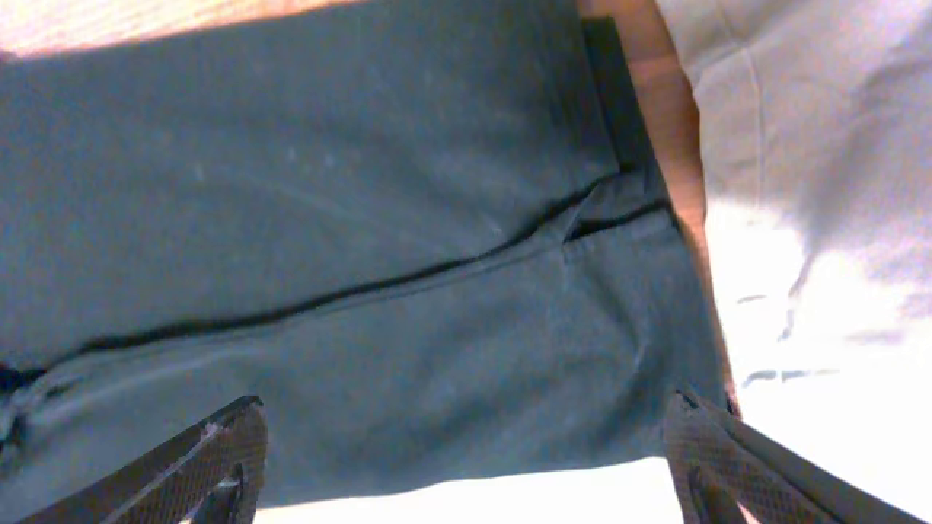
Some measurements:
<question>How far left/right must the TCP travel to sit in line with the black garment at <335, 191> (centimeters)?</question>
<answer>About 6.6 centimeters left.</answer>
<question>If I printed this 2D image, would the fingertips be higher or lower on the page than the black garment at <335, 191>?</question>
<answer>The fingertips are lower in the 2D image.</answer>
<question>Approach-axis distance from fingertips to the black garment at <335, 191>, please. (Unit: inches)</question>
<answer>It's 6.4 inches.</answer>
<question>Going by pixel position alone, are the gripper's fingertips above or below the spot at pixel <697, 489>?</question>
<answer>In the camera image, the gripper's fingertips are above the spot at pixel <697, 489>.</answer>
